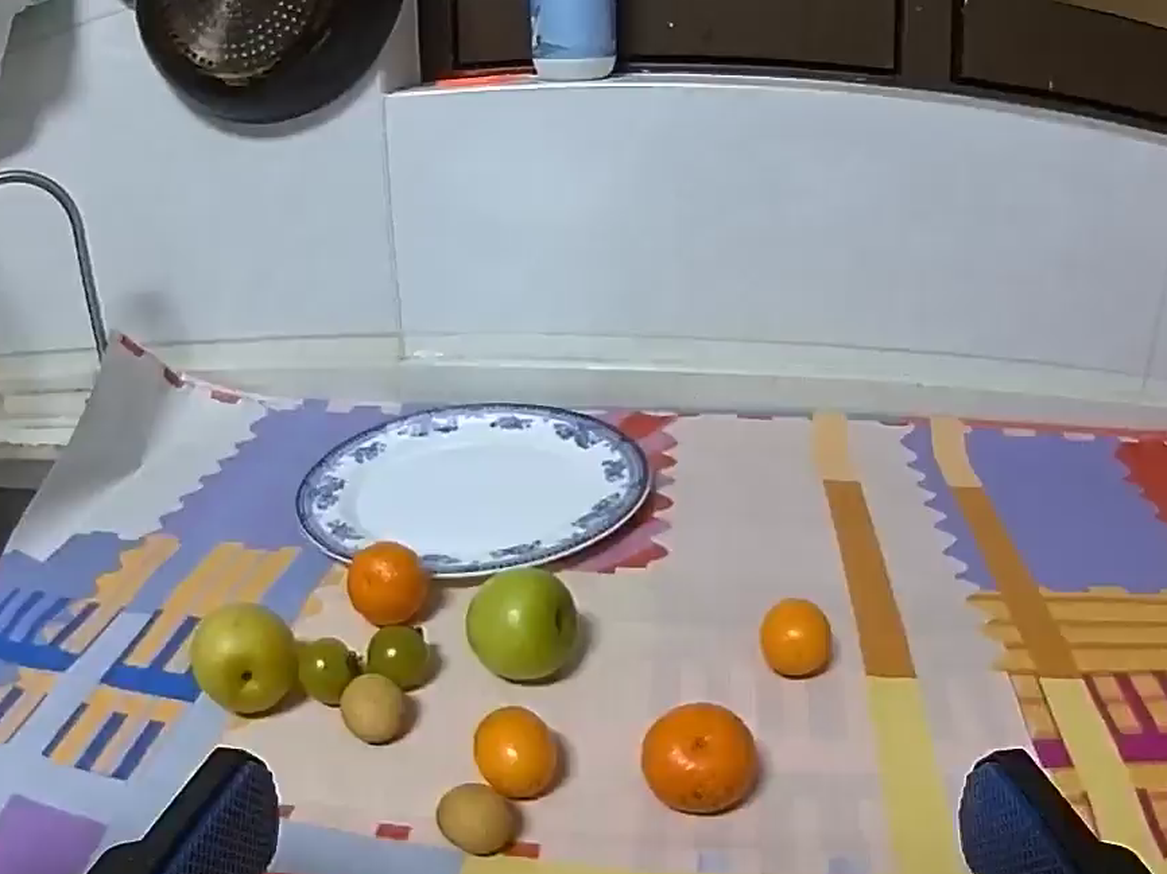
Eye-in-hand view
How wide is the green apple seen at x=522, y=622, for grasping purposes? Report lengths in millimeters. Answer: ~48 mm
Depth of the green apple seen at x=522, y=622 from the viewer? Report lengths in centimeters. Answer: ~34.2 cm
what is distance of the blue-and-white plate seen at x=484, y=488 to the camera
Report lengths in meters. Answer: ~0.519 m
